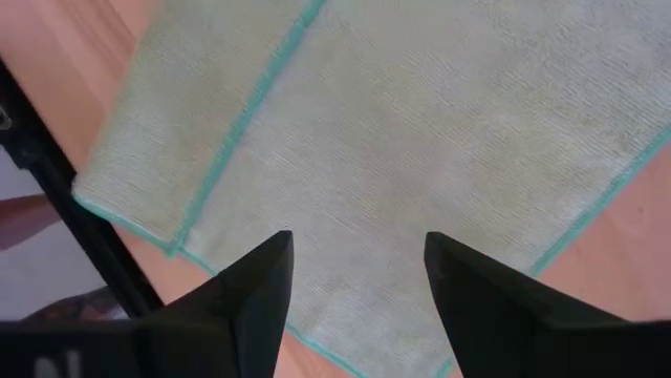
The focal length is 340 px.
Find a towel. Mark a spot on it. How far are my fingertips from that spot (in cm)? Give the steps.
Where the fingertips would meet: pixel (366, 246), depth ≈ 10.9 cm
Towel: pixel (459, 119), depth ≈ 18.8 cm
Ahead = object depth - fingertip depth = 18.8 - 10.9 = 7.9 cm
Right of the fingertips ≈ 5.9 cm
Down from the fingertips ≈ -5.7 cm
Straight-line distance = √(ahead² + right² + down²) = √(7.9² + 5.9² + (-5.7)²) = 11.4 cm
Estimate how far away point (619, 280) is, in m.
0.191
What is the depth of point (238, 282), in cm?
6.9
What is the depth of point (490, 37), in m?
0.178
